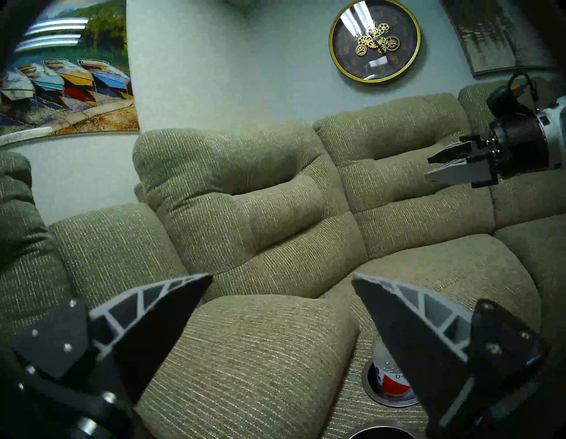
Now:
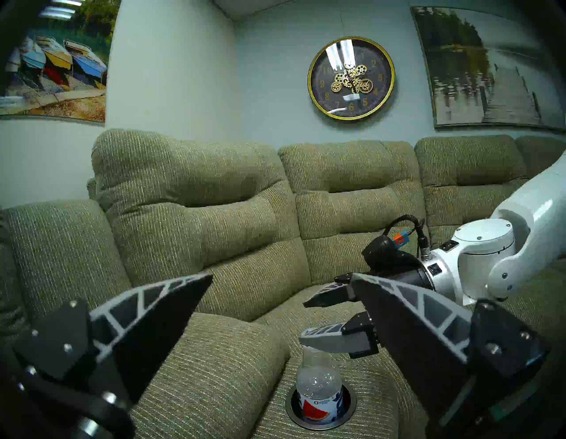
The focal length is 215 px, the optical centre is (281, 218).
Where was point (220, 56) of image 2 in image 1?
[236, 46]
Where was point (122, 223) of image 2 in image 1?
[173, 218]
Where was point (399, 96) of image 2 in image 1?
[429, 48]
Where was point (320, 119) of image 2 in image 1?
[349, 86]
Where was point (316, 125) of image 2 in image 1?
[347, 93]
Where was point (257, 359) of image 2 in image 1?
[327, 335]
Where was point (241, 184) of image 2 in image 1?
[282, 165]
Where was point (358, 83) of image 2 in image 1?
[384, 41]
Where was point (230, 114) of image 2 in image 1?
[258, 101]
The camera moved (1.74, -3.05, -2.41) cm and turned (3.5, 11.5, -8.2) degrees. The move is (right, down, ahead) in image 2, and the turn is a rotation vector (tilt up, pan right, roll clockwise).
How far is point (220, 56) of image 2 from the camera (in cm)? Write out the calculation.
In image 1: (236, 46)
Lens distortion: too large to triangulate
Estimated depth ≈ 149.1 cm
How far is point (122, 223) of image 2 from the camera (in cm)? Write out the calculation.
In image 1: (173, 218)
Lens distortion: too large to triangulate
Estimated depth ≈ 54.2 cm
